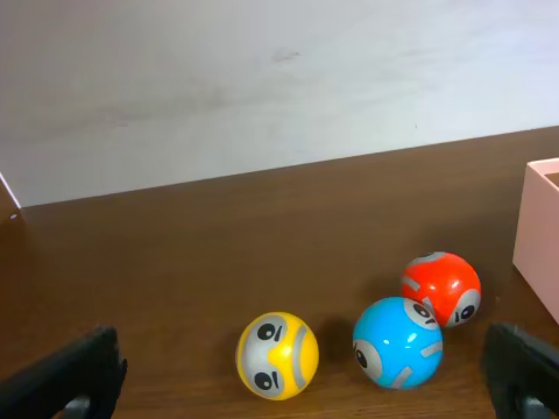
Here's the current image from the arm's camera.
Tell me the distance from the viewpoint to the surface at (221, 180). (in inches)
25.1

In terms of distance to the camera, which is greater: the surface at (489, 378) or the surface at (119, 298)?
surface at (119, 298)

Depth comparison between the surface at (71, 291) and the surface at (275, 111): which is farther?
surface at (275, 111)

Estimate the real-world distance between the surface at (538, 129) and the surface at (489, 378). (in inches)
24.4

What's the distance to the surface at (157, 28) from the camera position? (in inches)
21.6

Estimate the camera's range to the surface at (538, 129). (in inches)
22.3

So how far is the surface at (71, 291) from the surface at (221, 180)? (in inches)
11.0

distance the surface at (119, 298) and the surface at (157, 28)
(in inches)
14.8

